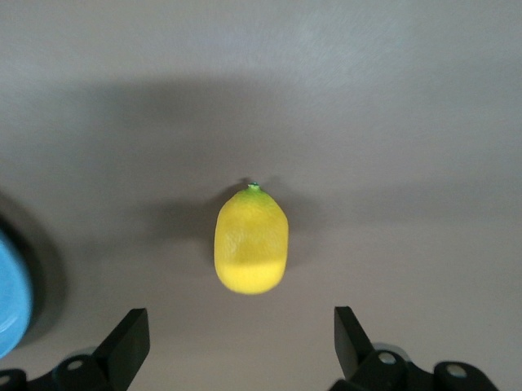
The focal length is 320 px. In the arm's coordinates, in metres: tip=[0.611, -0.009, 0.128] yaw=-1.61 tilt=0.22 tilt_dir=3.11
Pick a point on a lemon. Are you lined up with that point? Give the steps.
Lemon: at (250, 240)
Where the gripper would land: (247, 242)
Error right in the picture ≈ 0.002 m
Error up in the picture ≈ 0.001 m
Picture right, in the arm's axes = (cos(yaw), sin(yaw)) = (cos(-1.61), sin(-1.61)) = (-0.039, -0.999)
Picture up, in the arm's axes = (-sin(yaw), cos(yaw)) = (0.999, -0.039)
Move = error right × picture right + error up × picture up = 0.002 × (-0.039, -0.999) + 0.001 × (0.999, -0.039) = (0.001, -0.002) m
New position = tip + move = (0.611, -0.009) + (0.001, -0.002) = (0.612, -0.011) m
Distance to move = √(0.001² + (-0.002)²) = 0.002 m
Lined up (within 0.02 m)? 0.002 < 0.02, so yes
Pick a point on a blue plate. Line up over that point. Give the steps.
Blue plate: at (15, 280)
Where the gripper would land: (247, 242)
Error right in the picture ≈ -0.218 m
Error up in the picture ≈ -0.057 m
Picture right, in the arm's axes = (cos(yaw), sin(yaw)) = (cos(-1.61), sin(-1.61)) = (-0.039, -0.999)
Picture up, in the arm's axes = (-sin(yaw), cos(yaw)) = (0.999, -0.039)
Move = error right × picture right + error up × picture up = -0.218 × (-0.039, -0.999) + (-0.057) × (0.999, -0.039) = (-0.048, 0.220) m
New position = tip + move = (0.611, -0.009) + (-0.048, 0.220) = (0.563, 0.211) m
Distance to move = √((-0.048)² + 0.220²) = 0.225 m
Lined up to begin with (within 0.02 m)? 0.225 ≥ 0.02, so no
